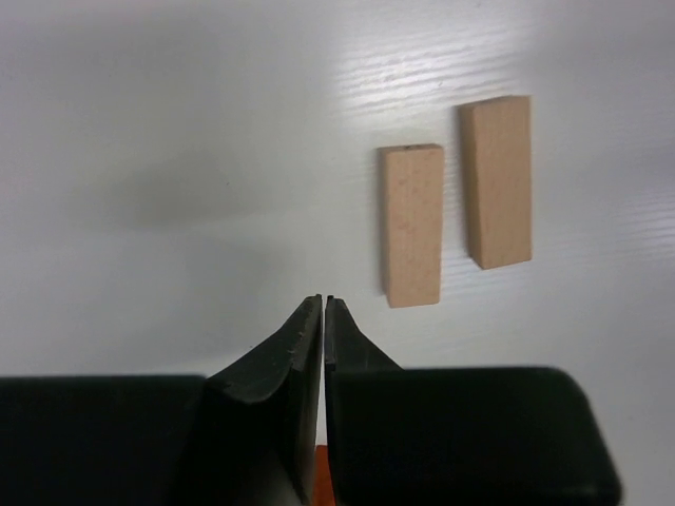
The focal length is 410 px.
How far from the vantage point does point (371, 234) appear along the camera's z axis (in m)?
0.199

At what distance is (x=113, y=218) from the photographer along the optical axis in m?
0.188

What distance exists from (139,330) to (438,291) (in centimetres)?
15.2

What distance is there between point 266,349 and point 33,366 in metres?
0.191

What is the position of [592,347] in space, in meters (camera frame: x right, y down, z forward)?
(0.143, 0.053, 0.233)

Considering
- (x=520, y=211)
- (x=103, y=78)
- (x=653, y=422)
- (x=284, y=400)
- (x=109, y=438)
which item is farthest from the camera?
(x=653, y=422)

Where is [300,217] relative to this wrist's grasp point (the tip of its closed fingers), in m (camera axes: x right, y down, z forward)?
(-0.013, -0.035, 0.044)

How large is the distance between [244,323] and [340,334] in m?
0.121

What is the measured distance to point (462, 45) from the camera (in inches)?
6.72

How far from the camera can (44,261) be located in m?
0.193

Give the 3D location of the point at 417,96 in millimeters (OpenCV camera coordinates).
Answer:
(32, -68, 177)

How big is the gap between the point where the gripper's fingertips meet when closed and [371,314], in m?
0.071

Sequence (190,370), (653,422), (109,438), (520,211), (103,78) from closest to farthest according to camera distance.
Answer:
(109,438) → (103,78) → (520,211) → (190,370) → (653,422)

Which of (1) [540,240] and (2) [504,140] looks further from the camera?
(1) [540,240]

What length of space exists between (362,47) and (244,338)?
150 millimetres

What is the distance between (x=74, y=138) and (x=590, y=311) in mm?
267

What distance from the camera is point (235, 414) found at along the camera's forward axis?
45 millimetres

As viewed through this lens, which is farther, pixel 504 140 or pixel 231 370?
pixel 504 140

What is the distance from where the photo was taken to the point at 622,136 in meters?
0.189

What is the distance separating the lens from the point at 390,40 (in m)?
0.168

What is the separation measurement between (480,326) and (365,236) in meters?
0.083

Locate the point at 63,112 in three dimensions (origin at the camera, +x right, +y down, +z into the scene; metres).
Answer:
(-0.115, -0.059, 0.169)

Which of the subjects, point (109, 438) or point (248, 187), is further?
point (248, 187)

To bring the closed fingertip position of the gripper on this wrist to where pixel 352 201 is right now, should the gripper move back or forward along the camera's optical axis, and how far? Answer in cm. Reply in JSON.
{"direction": "forward", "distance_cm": 4.3}

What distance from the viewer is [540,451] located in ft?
0.098

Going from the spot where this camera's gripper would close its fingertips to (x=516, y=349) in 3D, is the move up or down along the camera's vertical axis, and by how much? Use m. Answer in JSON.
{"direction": "down", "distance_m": 0.035}

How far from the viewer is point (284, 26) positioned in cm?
16.4
